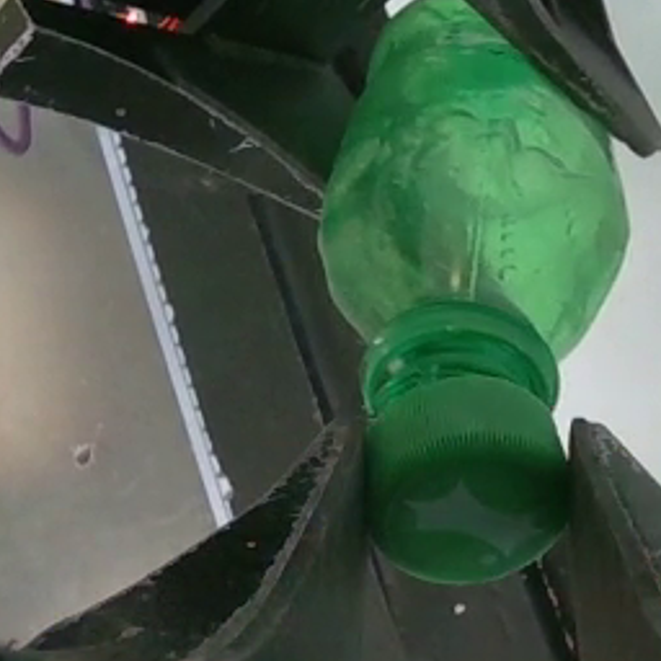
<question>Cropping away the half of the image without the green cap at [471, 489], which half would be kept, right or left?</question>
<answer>right</answer>
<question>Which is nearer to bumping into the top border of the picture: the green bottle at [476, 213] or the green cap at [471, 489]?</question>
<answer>the green bottle</answer>
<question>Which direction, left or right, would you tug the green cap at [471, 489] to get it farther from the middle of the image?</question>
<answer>right</answer>
